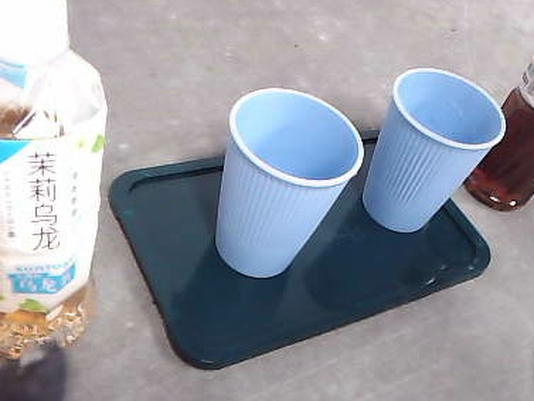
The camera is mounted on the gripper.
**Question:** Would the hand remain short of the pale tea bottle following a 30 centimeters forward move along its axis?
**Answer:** No

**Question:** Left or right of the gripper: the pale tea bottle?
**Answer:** left

